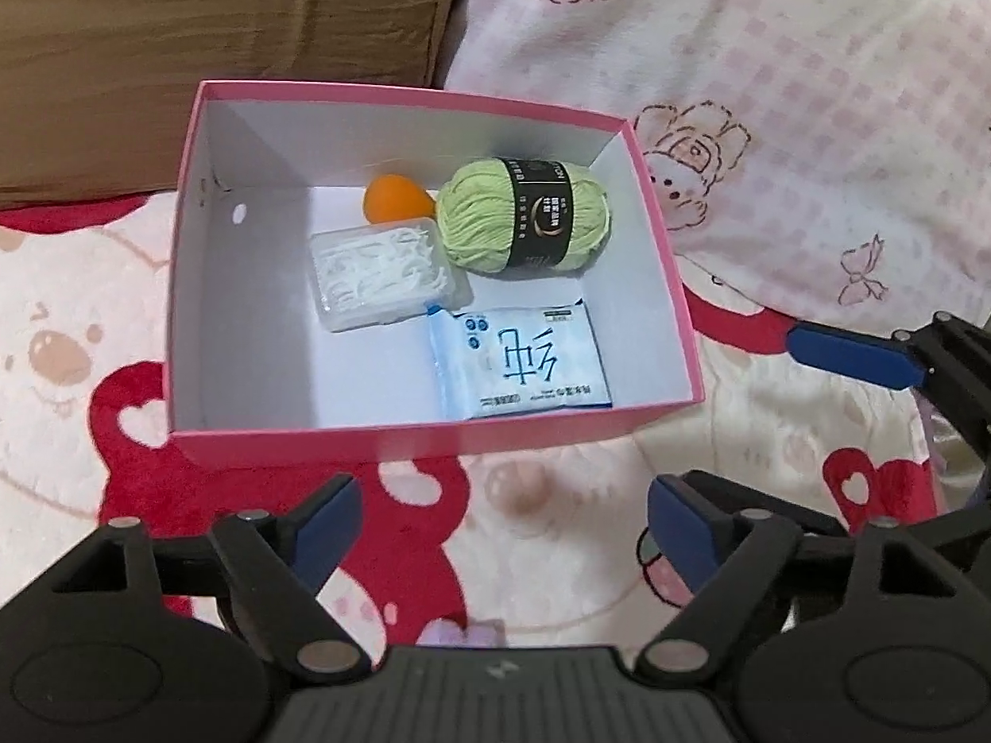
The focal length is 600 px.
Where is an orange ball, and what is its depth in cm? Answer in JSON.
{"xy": [392, 196], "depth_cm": 37.2}
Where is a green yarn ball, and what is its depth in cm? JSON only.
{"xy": [524, 218], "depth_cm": 36.3}
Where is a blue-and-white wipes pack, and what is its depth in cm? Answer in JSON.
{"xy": [520, 360], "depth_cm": 38.7}
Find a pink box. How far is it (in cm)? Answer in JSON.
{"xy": [412, 439], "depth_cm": 31.9}
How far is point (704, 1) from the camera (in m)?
0.32
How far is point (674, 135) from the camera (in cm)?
40.0
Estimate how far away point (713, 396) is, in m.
0.45
